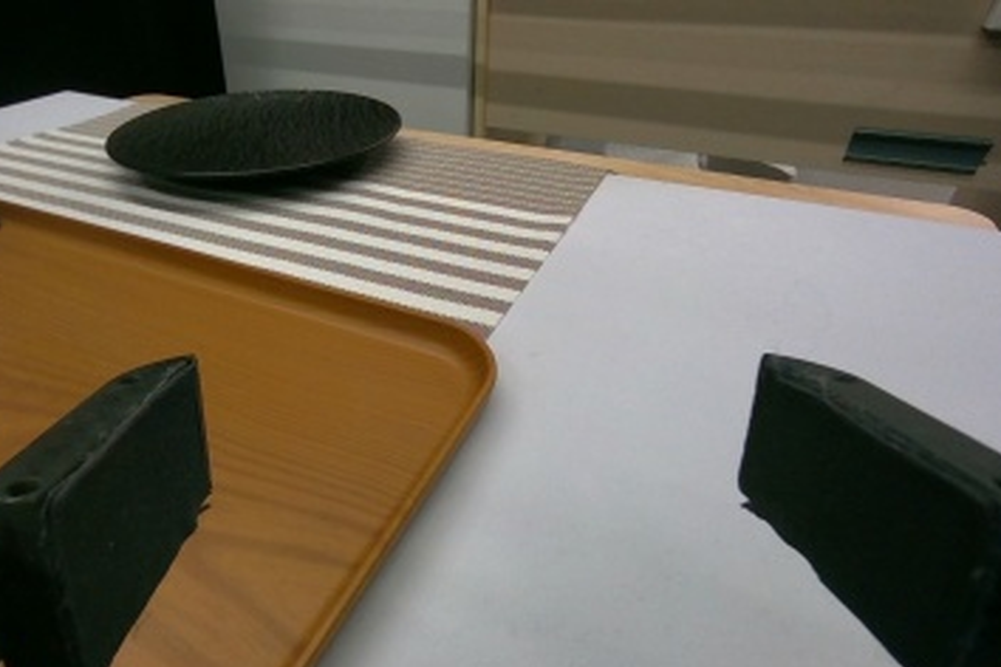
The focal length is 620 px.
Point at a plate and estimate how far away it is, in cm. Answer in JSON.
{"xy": [244, 134], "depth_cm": 47.7}
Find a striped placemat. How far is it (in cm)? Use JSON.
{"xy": [428, 233], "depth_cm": 34.4}
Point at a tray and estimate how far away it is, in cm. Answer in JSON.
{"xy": [349, 382], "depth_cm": 23.3}
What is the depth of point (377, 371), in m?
0.238
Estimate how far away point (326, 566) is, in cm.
16.7
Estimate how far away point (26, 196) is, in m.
0.398
